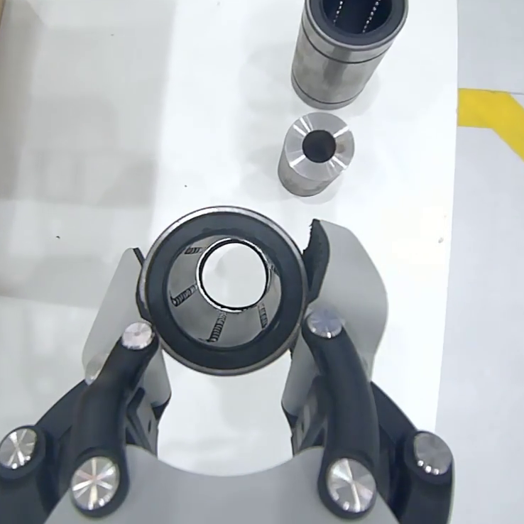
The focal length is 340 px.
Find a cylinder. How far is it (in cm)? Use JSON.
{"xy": [355, 2], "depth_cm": 18.0}
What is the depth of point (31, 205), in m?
0.242
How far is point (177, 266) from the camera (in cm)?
10.5
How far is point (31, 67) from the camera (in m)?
0.245
